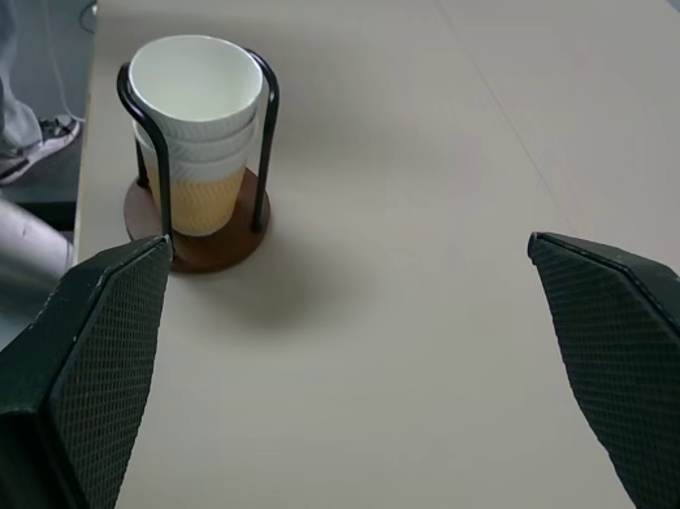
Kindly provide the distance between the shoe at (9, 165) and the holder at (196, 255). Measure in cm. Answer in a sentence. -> The straight-line distance between the shoe at (9, 165) and the holder at (196, 255) is 107.1 centimeters.
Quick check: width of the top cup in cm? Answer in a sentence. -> The real-world width of the top cup is close to 6.7 centimeters.
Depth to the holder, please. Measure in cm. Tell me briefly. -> The depth of the holder is 34.6 centimeters.
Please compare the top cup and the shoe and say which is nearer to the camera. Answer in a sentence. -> Of the top cup and the shoe, the shallower in depth is the top cup.
